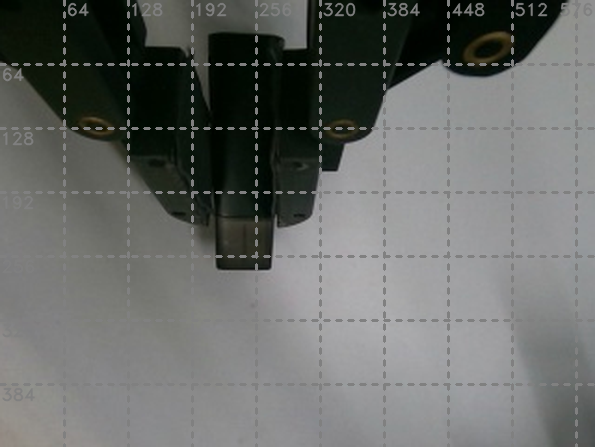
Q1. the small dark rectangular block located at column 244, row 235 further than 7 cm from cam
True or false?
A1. true

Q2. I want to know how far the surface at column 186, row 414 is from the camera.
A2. Seen from the camera, the surface at column 186, row 414 lies at a depth of 14.8 cm.

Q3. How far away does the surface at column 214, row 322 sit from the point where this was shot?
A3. The surface at column 214, row 322 lies at roughly 13.7 cm from the camera.

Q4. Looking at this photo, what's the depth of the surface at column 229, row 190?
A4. The distance between the lens and the surface at column 229, row 190 is 9.0 cm.

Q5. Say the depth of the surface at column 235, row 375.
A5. The camera is separated from the surface at column 235, row 375 by 14.5 cm.

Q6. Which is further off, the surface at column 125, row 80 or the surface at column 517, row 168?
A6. Of the two, the surface at column 125, row 80 and the surface at column 517, row 168, the farther is the surface at column 517, row 168.

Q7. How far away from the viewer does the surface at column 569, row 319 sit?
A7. The distance between the lens and the surface at column 569, row 319 is 15.4 cm.

